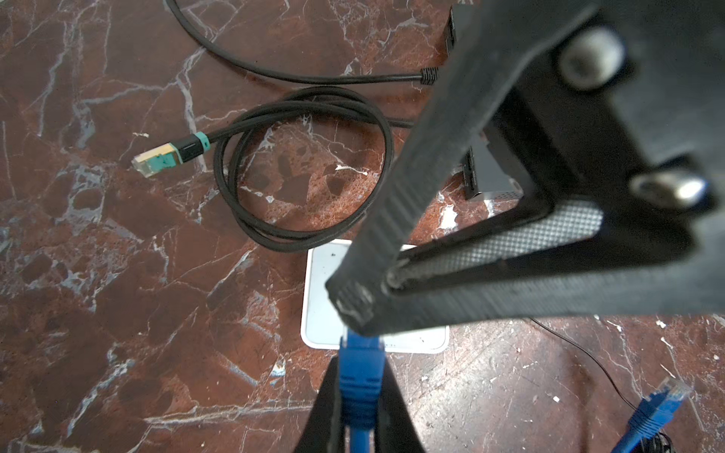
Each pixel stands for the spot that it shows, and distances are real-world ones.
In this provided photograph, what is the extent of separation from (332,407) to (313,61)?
24.5 cm

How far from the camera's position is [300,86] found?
0.223m

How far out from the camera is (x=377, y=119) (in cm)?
19.7

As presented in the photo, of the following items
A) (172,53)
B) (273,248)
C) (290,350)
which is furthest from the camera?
(172,53)

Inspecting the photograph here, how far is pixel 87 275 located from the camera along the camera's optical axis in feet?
0.604

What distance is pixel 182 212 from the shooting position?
0.197 m

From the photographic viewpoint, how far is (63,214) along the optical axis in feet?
0.619

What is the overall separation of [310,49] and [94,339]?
0.270 meters

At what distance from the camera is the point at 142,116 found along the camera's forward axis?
0.674ft

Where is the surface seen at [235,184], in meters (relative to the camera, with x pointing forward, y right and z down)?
(0.192, -0.095, -0.029)

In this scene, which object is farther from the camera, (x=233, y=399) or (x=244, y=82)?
(x=244, y=82)

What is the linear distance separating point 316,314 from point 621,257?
15.8 cm

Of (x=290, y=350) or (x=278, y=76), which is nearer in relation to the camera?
(x=290, y=350)

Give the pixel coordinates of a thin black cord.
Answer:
(588, 353)

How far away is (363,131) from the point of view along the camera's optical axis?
0.728 feet

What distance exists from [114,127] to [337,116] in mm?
177

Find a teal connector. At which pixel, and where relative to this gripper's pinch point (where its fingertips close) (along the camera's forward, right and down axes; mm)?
(168, 157), offset (69, -122, -92)

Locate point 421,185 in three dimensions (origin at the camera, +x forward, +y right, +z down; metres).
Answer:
(0.050, 0.012, -0.007)

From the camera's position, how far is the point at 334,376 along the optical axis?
3.15 inches
